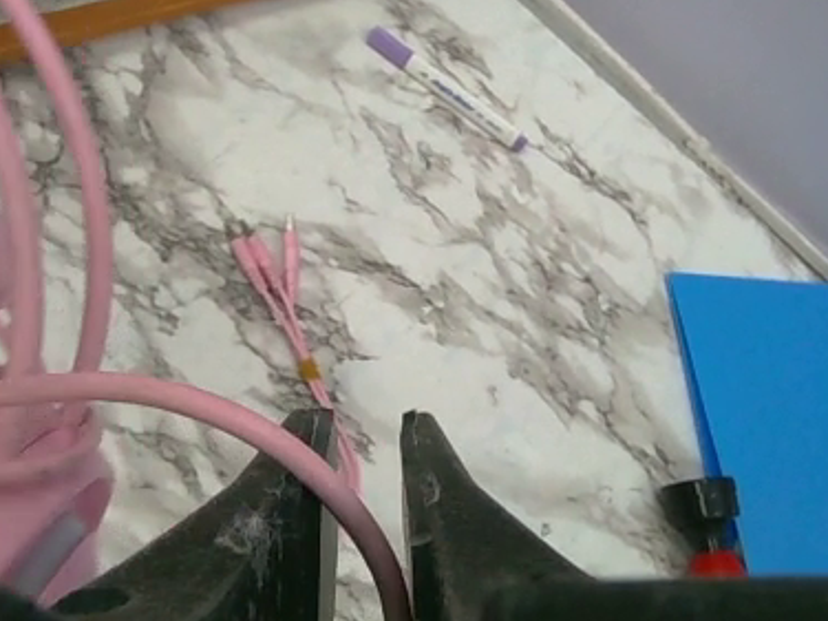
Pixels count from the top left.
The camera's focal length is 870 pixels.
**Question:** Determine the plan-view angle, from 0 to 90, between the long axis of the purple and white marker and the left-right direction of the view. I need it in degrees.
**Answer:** Roughly 33°

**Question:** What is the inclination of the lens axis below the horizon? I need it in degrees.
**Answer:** Roughly 61°

